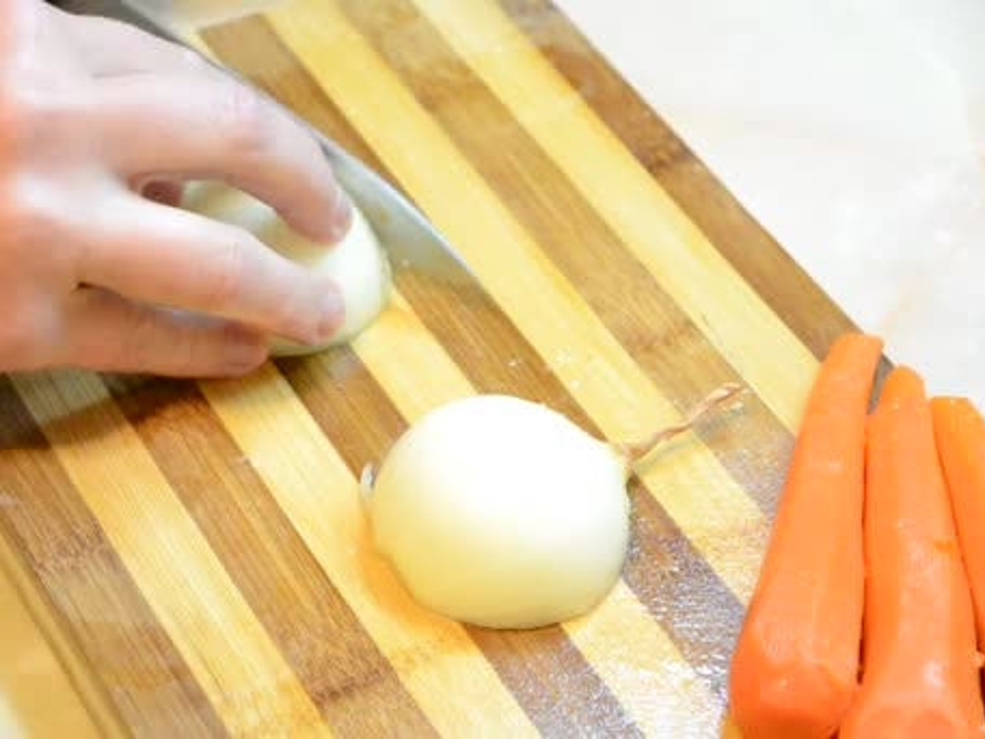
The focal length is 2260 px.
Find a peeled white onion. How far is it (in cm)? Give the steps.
Location: (506, 511)
Endpoints: (372, 532), (739, 390)
Size in pixels = √((739 − 372)² + (532 − 390)²) = 394 px
Actual size ≈ 10.0 cm
Distance from the camera = focal length × actual size ÷ size in pixels = 2260 × 10.0 ÷ 394 = 57.4 cm
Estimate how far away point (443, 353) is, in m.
0.63
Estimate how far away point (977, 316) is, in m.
0.68
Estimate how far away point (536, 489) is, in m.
0.57
